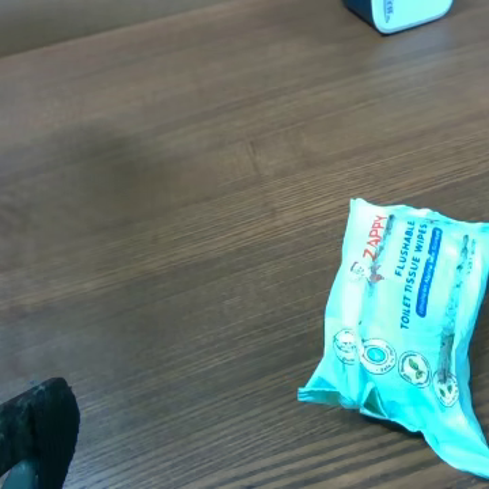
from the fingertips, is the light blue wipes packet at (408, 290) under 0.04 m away no
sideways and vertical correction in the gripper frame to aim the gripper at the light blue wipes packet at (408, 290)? right: 0.045 m; down: 0.029 m
